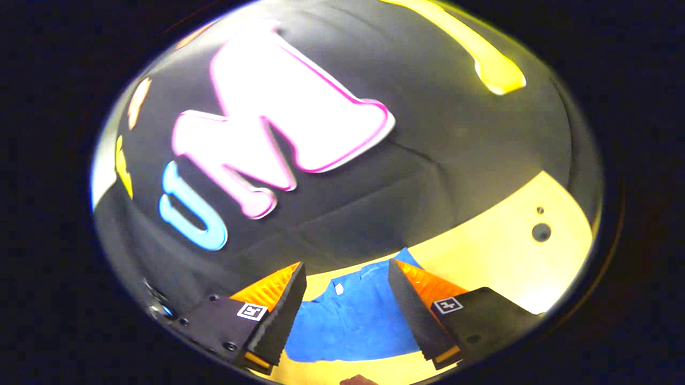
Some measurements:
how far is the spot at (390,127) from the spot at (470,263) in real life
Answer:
It comes to 325 mm.
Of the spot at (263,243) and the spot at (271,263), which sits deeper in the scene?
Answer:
the spot at (271,263)
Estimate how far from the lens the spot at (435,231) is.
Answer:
Close to 345 mm.
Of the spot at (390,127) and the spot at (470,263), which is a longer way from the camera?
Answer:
The spot at (470,263) is further away.
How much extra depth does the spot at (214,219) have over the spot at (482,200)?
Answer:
The gap is 93 mm.
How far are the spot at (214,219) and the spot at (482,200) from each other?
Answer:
Roughly 655 mm.
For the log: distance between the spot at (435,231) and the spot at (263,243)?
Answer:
Straight line: 443 mm.
